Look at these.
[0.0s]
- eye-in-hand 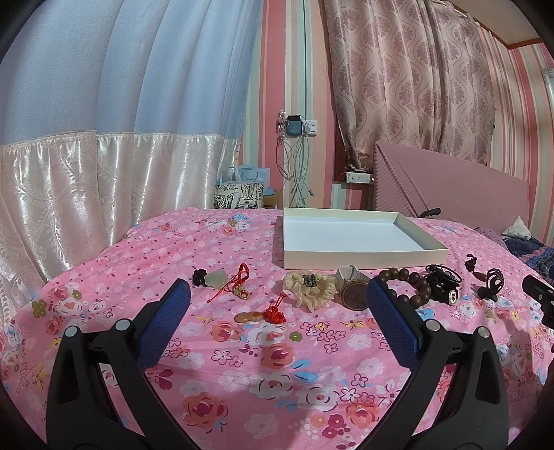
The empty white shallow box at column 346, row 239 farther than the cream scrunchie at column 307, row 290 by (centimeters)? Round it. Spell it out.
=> Eighteen centimetres.
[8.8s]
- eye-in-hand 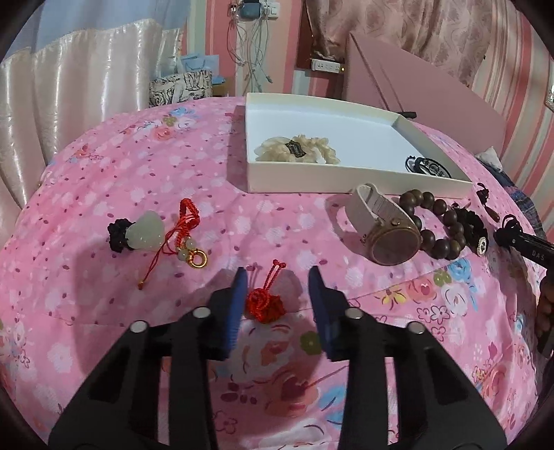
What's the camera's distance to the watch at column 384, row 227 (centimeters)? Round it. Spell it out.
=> Fourteen centimetres.
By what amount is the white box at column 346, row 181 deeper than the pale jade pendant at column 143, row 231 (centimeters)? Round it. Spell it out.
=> Six centimetres.
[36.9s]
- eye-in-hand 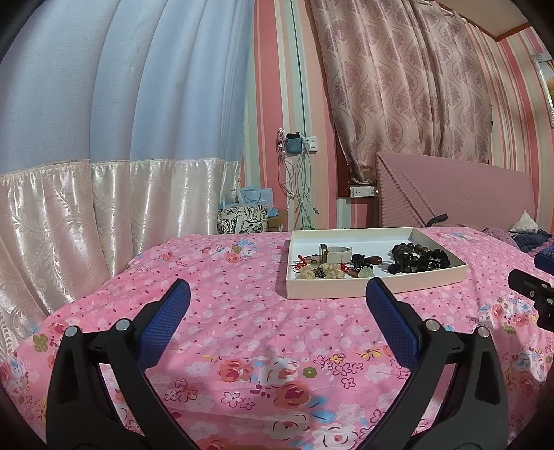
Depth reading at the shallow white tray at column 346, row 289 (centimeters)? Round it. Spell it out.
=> Twenty-nine centimetres.
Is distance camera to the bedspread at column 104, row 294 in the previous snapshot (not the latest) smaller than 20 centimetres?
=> Yes.
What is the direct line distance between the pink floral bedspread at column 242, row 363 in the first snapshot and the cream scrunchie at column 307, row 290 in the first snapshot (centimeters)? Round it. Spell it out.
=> Thirteen centimetres.
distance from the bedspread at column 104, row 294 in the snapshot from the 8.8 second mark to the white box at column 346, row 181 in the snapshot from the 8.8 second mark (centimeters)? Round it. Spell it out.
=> Twenty-three centimetres.
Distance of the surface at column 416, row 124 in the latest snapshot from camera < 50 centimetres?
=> No.
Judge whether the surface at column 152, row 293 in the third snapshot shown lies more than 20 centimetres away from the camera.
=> Yes.
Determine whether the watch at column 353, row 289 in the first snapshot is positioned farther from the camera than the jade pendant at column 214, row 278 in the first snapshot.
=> No.
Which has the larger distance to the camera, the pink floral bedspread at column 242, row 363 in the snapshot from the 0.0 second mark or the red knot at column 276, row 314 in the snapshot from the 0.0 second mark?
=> The red knot.
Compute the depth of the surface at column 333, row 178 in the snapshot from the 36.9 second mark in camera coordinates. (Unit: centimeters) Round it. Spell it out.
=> One hundred twenty centimetres.
